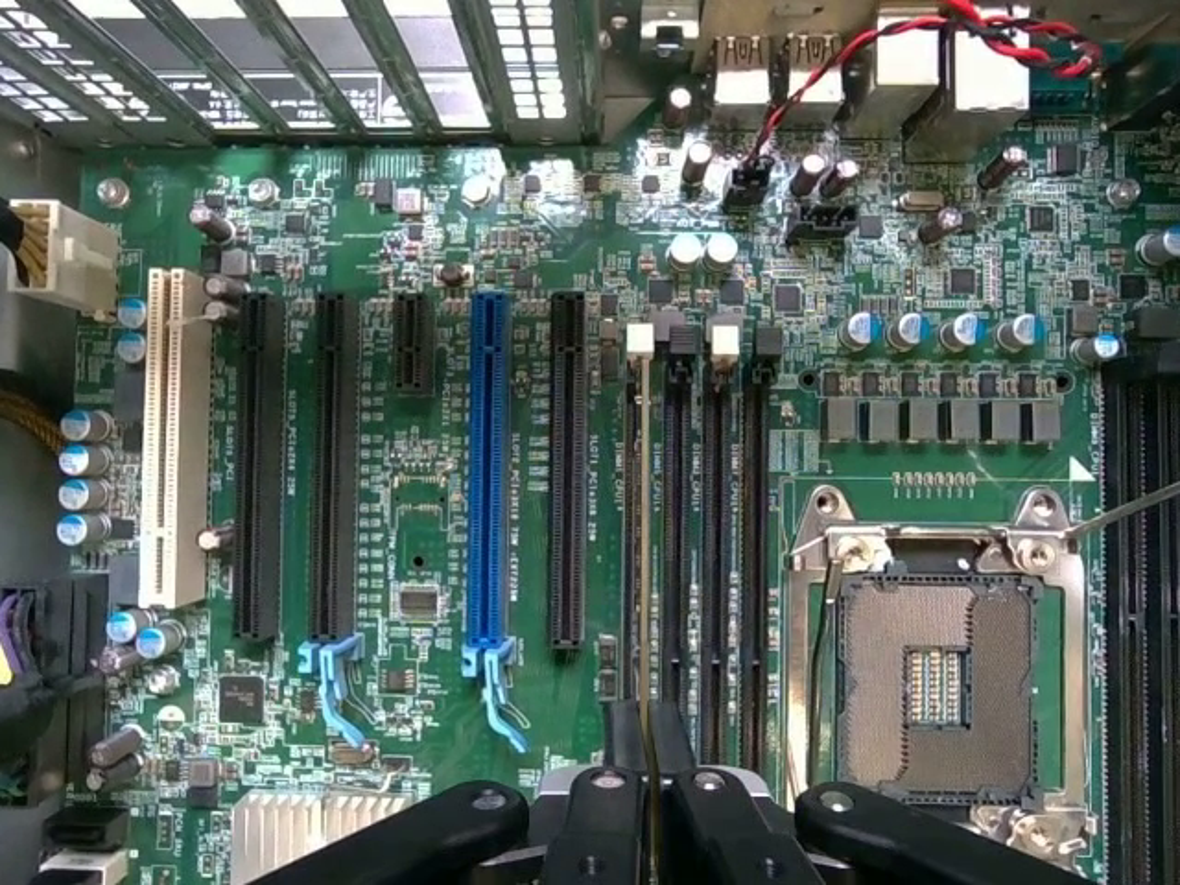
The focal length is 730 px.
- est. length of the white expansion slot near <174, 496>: 85 mm.
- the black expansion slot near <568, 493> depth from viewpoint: 190 mm.
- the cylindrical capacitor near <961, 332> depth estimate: 184 mm.
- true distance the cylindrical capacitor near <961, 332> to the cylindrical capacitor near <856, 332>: 27 mm.
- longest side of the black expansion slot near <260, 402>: 90 mm.
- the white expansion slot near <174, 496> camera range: 182 mm.
